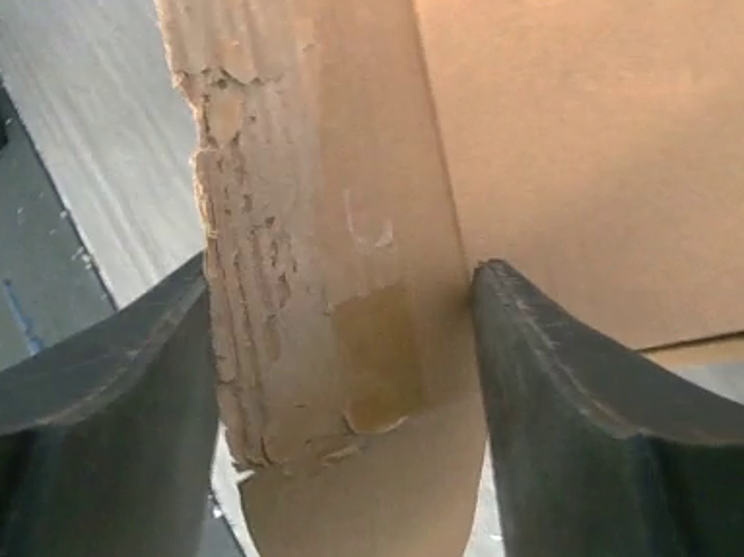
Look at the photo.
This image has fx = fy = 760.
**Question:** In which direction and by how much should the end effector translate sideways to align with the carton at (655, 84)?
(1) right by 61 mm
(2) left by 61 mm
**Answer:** 1

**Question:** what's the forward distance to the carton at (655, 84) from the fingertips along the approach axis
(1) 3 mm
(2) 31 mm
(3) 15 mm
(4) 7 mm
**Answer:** 2

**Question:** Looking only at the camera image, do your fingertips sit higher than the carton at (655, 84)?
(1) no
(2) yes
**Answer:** 1

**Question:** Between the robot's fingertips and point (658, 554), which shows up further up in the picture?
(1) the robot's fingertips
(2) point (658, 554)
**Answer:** 1

